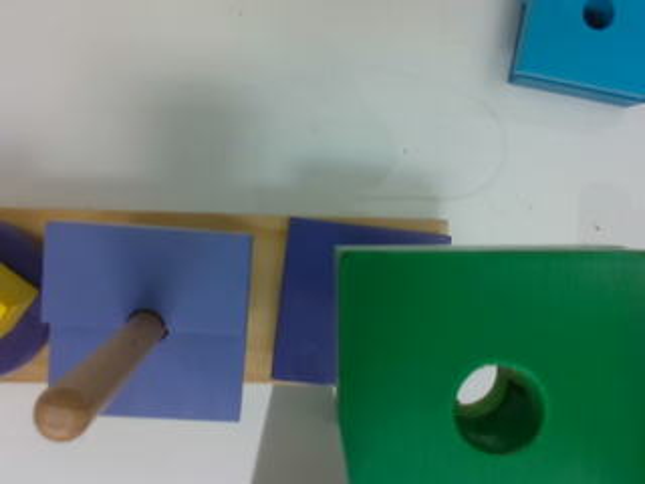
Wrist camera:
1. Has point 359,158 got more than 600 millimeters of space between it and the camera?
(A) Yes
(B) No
B
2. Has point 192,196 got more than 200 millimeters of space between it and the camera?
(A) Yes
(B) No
A
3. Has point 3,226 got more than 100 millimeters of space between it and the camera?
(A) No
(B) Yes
B
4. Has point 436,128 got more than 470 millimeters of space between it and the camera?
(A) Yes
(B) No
B
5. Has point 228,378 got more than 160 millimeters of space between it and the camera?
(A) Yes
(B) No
A
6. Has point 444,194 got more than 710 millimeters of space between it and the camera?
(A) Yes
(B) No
B
